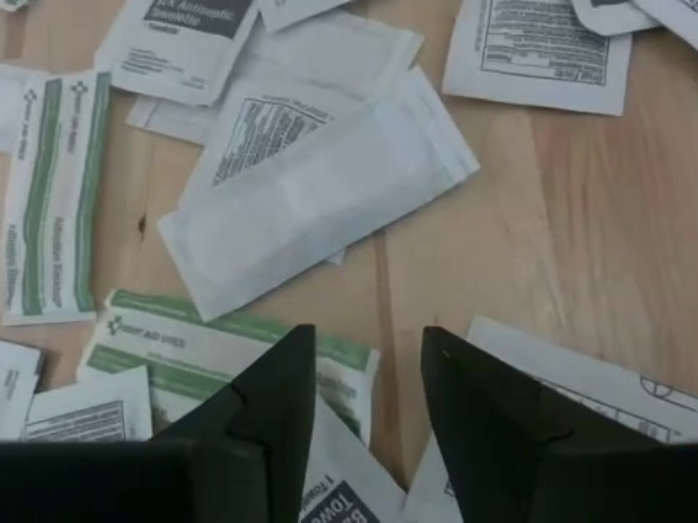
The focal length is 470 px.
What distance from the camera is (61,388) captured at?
0.436 feet

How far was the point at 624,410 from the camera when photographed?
0.110 metres

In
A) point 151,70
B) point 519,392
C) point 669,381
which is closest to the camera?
point 519,392

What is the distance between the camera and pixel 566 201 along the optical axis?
12.3 centimetres

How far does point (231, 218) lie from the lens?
0.446ft

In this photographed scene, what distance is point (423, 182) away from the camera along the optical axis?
0.422 feet

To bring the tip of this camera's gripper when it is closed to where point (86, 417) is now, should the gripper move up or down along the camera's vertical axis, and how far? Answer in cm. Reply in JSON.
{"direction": "down", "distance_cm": 2.5}

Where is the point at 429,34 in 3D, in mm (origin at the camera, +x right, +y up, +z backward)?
(24, 67, -140)

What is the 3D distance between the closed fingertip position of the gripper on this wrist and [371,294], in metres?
0.019

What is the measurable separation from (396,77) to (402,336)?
7.4 cm

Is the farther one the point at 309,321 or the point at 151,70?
the point at 151,70

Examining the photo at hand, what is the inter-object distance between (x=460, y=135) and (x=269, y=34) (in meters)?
0.070

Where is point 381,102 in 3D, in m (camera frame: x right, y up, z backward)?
(0.009, 0.045, -0.136)

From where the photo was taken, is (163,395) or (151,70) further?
(151,70)

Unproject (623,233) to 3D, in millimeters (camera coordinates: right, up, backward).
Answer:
(67, 7, -119)

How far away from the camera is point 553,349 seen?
11.5cm

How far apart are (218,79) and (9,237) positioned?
0.084 meters

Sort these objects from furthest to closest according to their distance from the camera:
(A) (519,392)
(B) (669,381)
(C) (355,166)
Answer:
(C) (355,166) → (B) (669,381) → (A) (519,392)

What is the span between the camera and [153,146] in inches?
5.84

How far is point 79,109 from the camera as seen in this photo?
6.14 inches

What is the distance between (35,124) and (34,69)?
0.023m

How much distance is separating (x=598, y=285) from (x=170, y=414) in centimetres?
11.4

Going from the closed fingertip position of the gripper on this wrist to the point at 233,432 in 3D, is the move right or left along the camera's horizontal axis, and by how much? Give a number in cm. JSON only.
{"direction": "left", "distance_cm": 2.2}

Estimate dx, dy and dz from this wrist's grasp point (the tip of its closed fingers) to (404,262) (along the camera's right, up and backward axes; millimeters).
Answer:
(7, 18, -17)

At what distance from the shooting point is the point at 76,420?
0.425 feet

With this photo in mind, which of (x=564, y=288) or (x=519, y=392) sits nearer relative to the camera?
(x=519, y=392)
